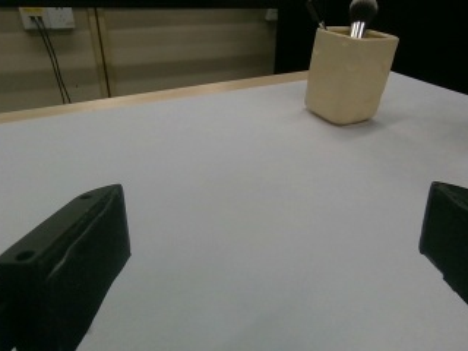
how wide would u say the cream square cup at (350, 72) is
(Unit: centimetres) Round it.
My estimate is 10 centimetres.
